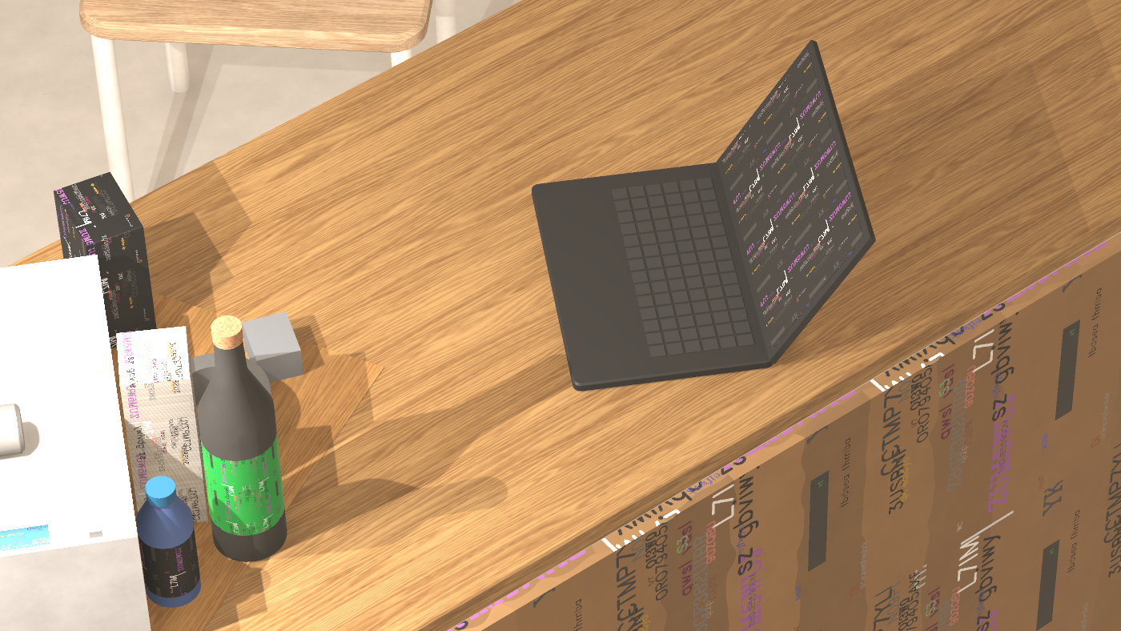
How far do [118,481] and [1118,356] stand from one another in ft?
3.53

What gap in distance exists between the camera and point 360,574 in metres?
4.17

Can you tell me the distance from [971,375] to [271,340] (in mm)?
739

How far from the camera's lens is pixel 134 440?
4.13m

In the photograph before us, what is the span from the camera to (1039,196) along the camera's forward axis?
14.906ft

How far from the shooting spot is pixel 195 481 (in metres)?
4.18

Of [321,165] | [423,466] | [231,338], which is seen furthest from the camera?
[321,165]

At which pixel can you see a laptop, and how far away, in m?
(708, 246), 4.481 m

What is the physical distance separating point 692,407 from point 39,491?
2.248 feet

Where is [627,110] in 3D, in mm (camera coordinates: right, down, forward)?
(76, -231, 4658)

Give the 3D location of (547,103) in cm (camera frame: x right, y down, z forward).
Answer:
(-1.5, -24.0, 467.0)

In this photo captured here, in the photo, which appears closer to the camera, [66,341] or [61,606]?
[61,606]

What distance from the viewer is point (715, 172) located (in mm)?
4565

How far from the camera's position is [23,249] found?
5.53 m

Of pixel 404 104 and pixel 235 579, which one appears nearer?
pixel 235 579

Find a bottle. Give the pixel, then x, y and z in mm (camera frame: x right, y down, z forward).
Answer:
(167, 545), at (-389, 228, 4081)

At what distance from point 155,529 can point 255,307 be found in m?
0.44

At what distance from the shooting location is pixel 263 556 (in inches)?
164.82

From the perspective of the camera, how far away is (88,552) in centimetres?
398.8
